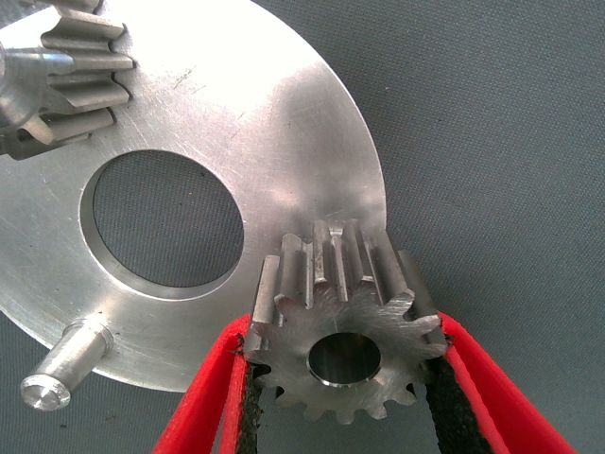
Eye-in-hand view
The range from the camera to the spot at pixel (396, 159) is 0.11m.
When the spot at pixel (218, 365) and the spot at pixel (27, 321) are compared by camera distance, the farther is the spot at pixel (27, 321).
The picture puts the spot at pixel (26, 98) at a depth of 0.07m.
The spot at pixel (4, 230) has a depth from the camera of 0.11m.
The estimated distance from the spot at pixel (328, 73) to the spot at pixel (218, 365) is 0.07m.
Along the camera's viewing axis, the spot at pixel (328, 73) is 0.09m out.
